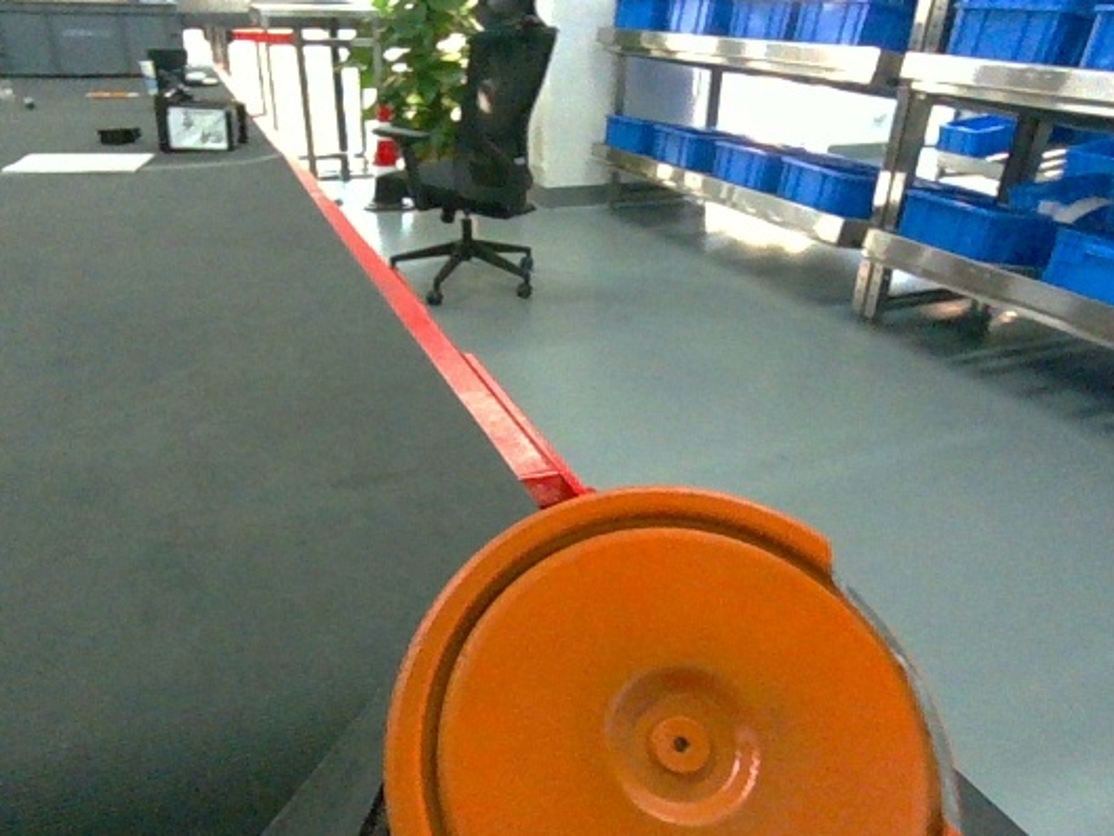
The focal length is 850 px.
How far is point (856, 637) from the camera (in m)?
0.067
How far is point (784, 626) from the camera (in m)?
0.067
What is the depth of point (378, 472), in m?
0.576
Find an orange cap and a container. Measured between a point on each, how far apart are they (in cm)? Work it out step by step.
Orange cap: pixel (664, 761), depth ≈ 6.5 cm
Container: pixel (1056, 45), depth ≈ 231.6 cm
Offset in the image plane ≈ 190.2 cm
Depth offset = 231.6 - 6.5 = 225.1 cm
Distance = √(offset in the image plane² + depth offset²) = √(190.2² + 225.1²) = 294.7 cm
